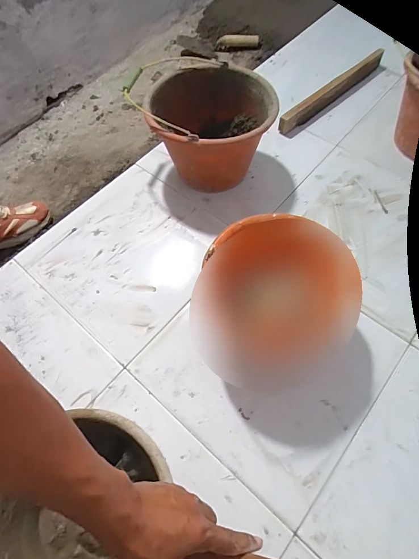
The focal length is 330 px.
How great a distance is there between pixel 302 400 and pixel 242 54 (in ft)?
3.939

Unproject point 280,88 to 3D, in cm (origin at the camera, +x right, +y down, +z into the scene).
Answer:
(26.2, -70.6, 122.1)

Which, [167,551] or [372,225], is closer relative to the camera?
[167,551]

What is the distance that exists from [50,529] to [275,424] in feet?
1.251

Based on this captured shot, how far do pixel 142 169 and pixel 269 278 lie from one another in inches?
20.69

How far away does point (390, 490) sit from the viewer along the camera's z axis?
54.5 cm

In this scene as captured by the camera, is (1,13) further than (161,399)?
Yes

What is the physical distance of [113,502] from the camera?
0.957 feet

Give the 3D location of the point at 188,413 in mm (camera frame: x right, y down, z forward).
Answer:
(-40, 249, 612)

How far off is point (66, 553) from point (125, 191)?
0.755m

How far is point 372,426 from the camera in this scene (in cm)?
59.0

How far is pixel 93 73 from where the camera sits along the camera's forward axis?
1174 millimetres

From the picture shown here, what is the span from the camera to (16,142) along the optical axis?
42.24 inches

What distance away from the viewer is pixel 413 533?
512mm

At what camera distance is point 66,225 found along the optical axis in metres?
0.845

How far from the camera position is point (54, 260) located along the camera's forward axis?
780 millimetres

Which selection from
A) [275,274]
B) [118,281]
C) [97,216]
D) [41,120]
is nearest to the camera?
[275,274]

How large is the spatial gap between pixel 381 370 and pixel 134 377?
475 millimetres

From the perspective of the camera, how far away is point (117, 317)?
0.712 metres

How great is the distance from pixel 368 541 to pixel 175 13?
1.633 metres

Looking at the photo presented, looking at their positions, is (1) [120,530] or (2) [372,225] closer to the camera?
(1) [120,530]

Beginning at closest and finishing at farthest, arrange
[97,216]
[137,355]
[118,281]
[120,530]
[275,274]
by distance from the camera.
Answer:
1. [120,530]
2. [275,274]
3. [137,355]
4. [118,281]
5. [97,216]

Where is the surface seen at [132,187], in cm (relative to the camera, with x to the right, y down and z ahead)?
(-20.9, -24.8, 89.0)
